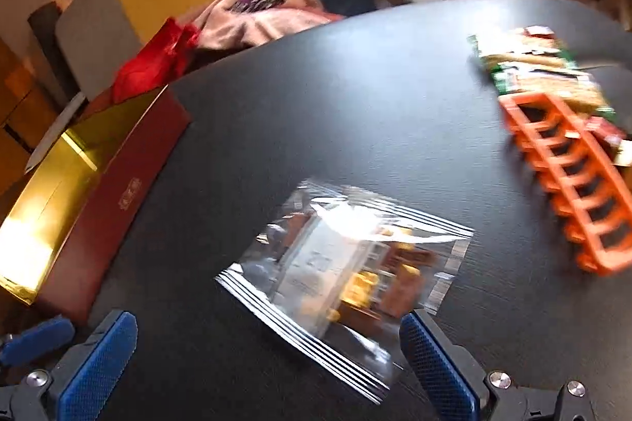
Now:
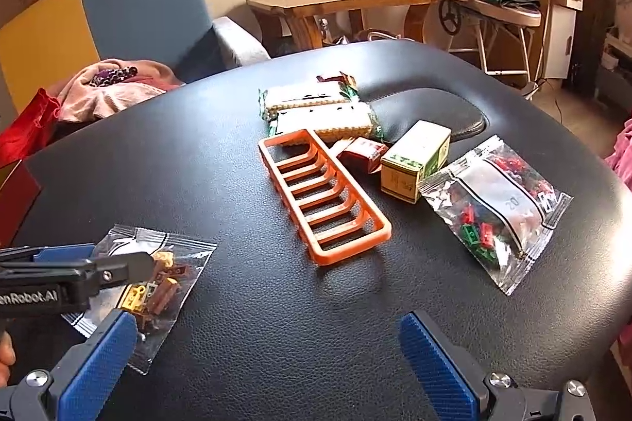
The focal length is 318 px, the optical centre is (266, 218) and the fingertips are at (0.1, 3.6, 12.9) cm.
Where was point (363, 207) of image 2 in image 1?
[619, 204]
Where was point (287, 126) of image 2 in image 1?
[522, 84]
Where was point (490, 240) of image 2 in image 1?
out of view
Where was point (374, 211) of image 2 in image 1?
out of view
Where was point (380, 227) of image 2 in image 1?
out of view
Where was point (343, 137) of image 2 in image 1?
[572, 109]
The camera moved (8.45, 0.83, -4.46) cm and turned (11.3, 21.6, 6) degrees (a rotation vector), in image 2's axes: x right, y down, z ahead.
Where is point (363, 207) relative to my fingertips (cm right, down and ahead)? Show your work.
Match in image 1: (619, 204)
Lens distortion: too large to triangulate
Depth by eye ≈ 20.0 cm
Right of the camera ≈ 6.3 cm
Down from the camera ≈ -0.7 cm
From the fingertips = (right, down, depth) - fingertips = (6.3, -0.7, 20.0) - (0.1, 3.6, 12.9) = (6.2, -4.3, 7.1) cm
Between the fingers? no
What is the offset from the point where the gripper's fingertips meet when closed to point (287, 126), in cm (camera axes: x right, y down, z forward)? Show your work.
Match in image 1: (522, 84)
Lens distortion: too large to triangulate
Depth by eye ≈ 28.9 cm
Right of the camera ≈ 1.9 cm
Down from the camera ≈ -8.6 cm
From the fingertips = (right, down, depth) - fingertips = (1.9, -8.6, 28.9) - (0.1, 3.6, 12.9) = (1.8, -12.2, 16.0) cm
Between the fingers? no
